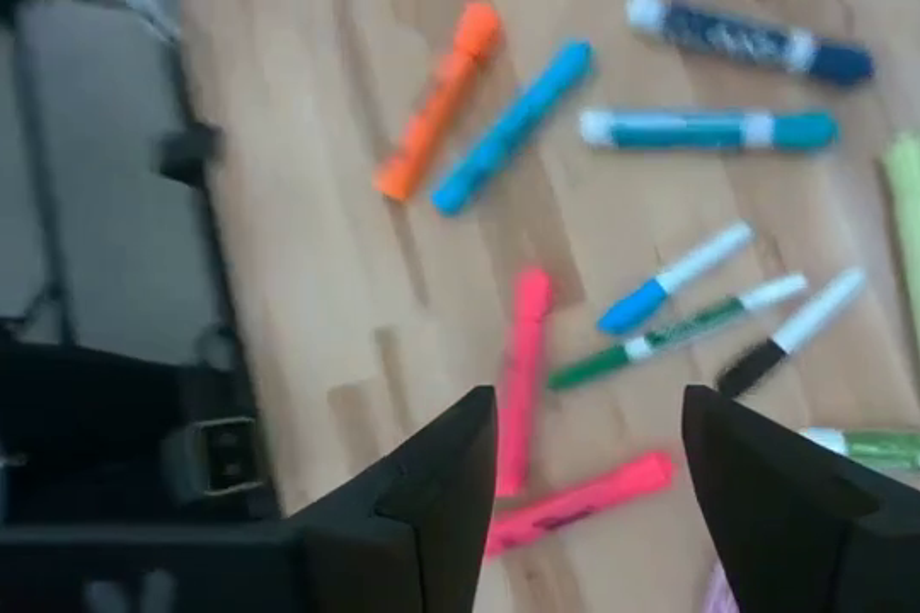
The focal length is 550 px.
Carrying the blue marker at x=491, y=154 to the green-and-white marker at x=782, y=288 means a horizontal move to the right in the frame.
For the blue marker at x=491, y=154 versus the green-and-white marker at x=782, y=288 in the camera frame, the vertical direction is up.
